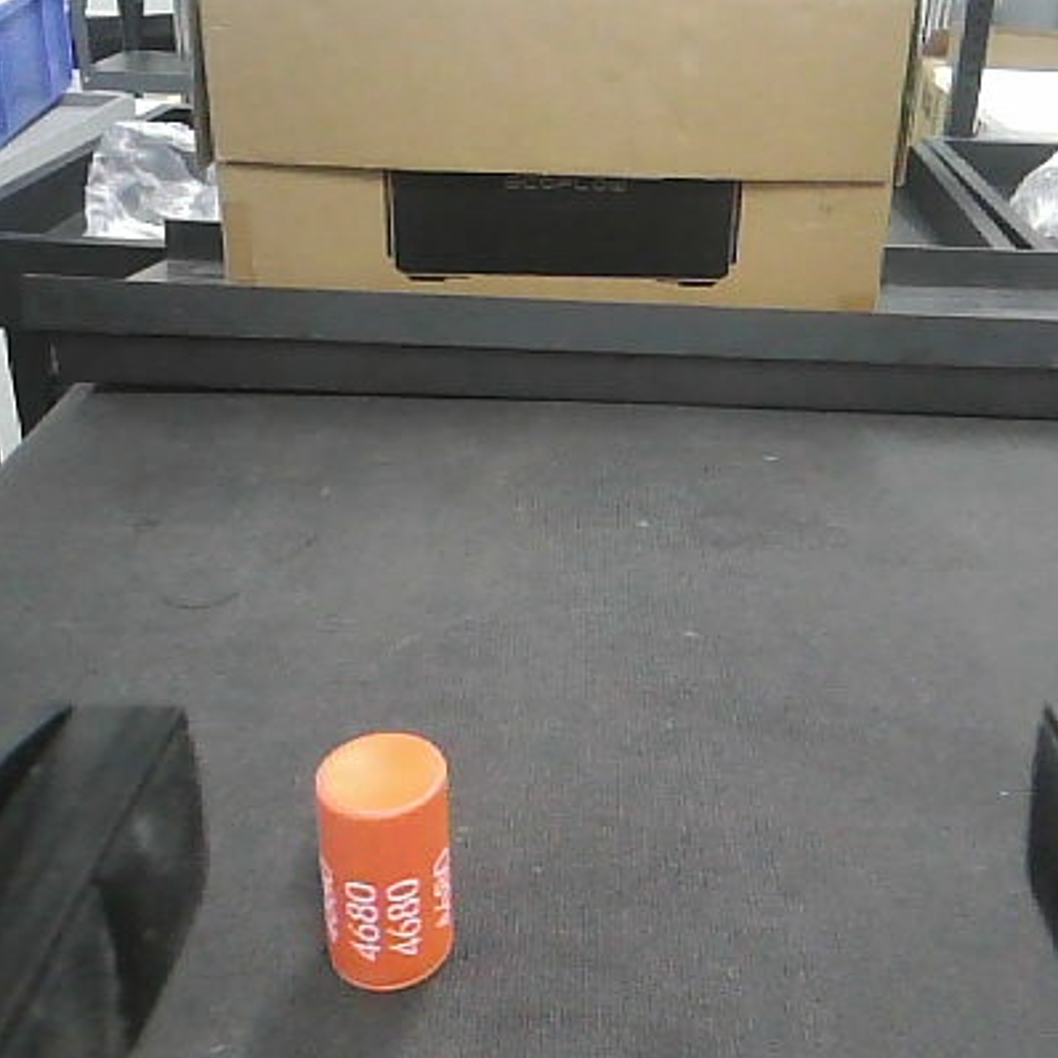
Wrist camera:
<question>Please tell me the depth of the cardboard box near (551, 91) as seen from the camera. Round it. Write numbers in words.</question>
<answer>eighty-five centimetres</answer>
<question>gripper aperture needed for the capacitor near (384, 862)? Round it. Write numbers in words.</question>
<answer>four centimetres</answer>
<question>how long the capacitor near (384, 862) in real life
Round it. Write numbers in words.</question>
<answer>nine centimetres</answer>
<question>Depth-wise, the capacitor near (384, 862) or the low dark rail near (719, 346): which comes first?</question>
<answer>the capacitor</answer>
